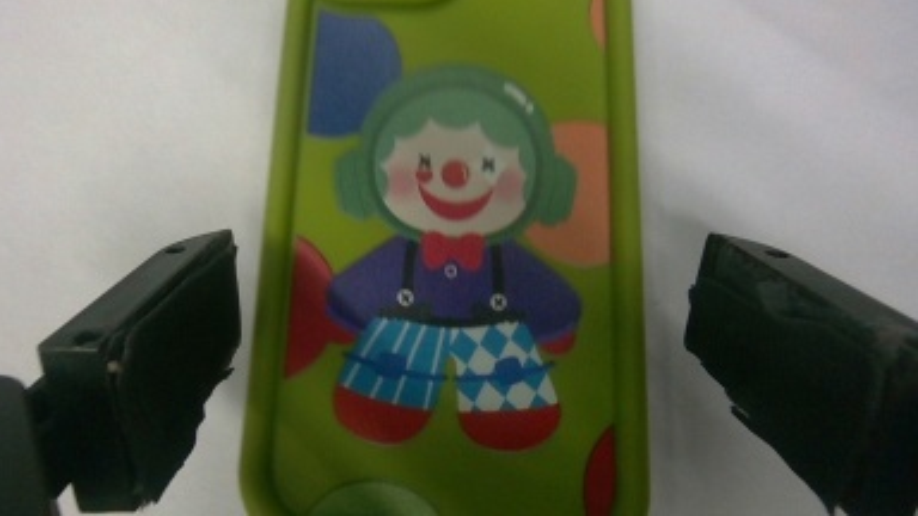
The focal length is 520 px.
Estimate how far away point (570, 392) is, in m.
0.098
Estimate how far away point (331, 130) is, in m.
0.110
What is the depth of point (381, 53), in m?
0.113
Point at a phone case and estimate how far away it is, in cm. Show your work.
Position in the image: (448, 400)
Endpoints: (266, 229), (637, 229)
Span in pixels = 637 - 266 = 371 px
Actual span ≈ 7.5 cm
Depth = focal length × actual span / span in pixels = 520 × 7.5 / 371 = 10.5 cm
